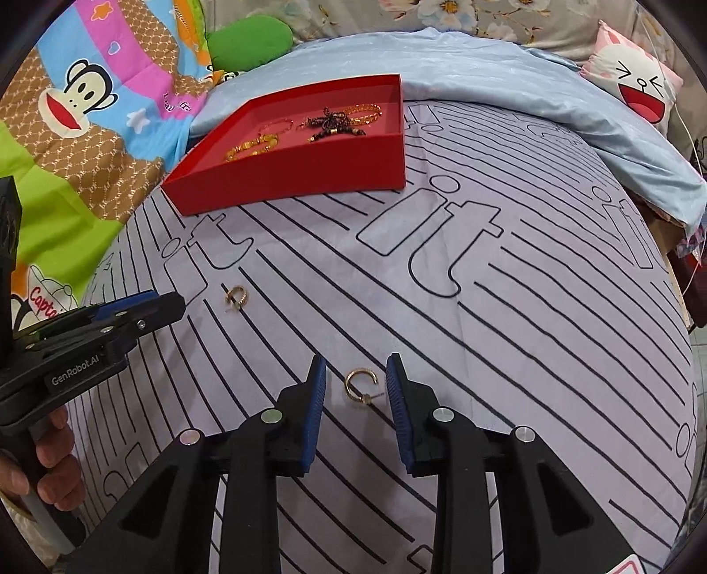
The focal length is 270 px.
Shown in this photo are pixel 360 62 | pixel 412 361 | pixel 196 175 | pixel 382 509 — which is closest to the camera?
pixel 382 509

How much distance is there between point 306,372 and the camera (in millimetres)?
144

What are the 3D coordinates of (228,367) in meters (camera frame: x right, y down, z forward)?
(-0.078, 0.044, 0.153)

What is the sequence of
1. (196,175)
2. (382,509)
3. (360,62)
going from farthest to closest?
1. (360,62)
2. (196,175)
3. (382,509)

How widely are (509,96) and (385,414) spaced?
0.43m

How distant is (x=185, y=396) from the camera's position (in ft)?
0.48

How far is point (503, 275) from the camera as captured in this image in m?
0.15

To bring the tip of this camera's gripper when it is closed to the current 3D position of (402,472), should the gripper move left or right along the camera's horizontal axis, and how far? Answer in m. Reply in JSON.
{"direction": "right", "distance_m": 0.021}

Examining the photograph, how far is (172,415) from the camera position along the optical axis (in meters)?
0.14

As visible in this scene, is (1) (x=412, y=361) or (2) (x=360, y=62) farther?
(2) (x=360, y=62)

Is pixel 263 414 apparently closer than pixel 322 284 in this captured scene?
Yes

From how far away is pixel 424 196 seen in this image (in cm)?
19.9

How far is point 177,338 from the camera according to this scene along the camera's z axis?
171mm

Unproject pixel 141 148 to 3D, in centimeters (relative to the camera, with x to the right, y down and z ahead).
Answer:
(-41.5, -28.9, 35.0)

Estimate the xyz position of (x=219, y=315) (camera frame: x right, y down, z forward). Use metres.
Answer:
(-0.094, 0.013, 0.174)

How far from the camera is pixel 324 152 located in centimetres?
18.1

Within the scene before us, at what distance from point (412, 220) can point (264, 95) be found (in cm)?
34.7

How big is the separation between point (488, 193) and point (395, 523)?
23.2cm

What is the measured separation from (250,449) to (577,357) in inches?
6.49

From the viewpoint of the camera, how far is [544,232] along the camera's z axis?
16.4cm

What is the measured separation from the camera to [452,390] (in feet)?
0.41

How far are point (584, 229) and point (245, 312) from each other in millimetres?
266

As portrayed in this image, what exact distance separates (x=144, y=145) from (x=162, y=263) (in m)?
0.37

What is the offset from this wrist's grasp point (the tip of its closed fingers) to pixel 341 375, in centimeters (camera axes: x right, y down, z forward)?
(-0.8, 0.4, 1.1)

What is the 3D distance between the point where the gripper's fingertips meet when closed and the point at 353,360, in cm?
1.5

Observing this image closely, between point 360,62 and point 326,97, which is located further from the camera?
point 360,62

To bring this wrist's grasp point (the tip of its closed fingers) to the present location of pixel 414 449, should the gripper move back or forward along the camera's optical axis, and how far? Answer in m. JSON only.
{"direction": "back", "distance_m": 0.062}
